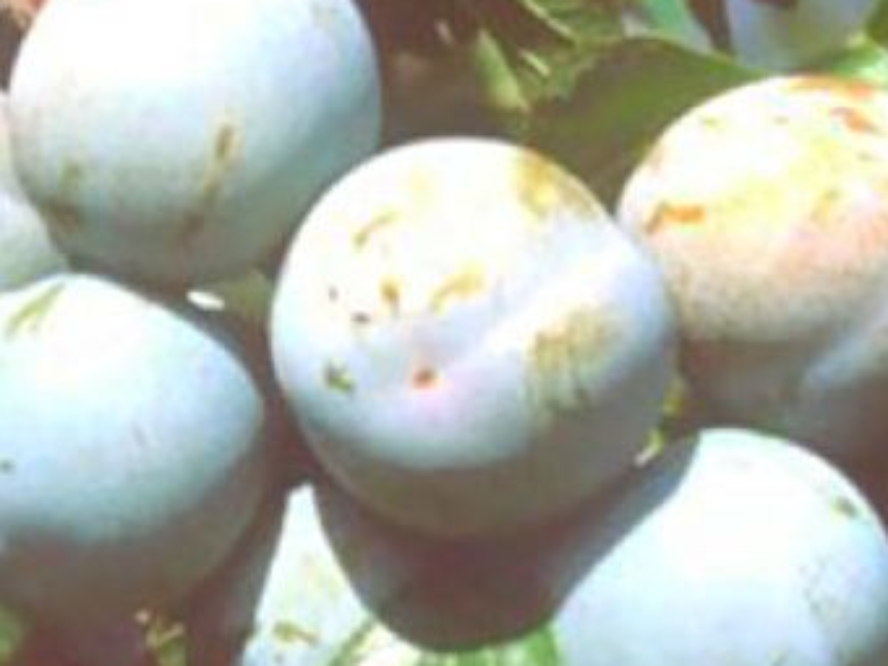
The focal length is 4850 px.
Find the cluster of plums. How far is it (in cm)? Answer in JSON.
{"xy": [160, 191], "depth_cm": 49.7}
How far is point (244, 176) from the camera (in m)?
0.499
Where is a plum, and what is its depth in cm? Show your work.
Location: (471, 338)
Edge pixels: (325, 197), (612, 479)
Size in the image = sqrt((612 - 325)^2 + (479 - 197)^2) = 402 px
Physical size ≈ 4.0 cm
Depth = focal length * physical size / size in the image = 4850 * 4.0 / 402 = 48.3 cm
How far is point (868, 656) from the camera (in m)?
0.489
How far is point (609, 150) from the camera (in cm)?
52.3
